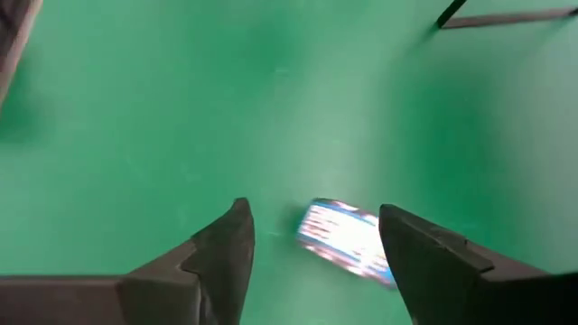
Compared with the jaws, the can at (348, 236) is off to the right.
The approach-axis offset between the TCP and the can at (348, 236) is 7.5 centimeters.
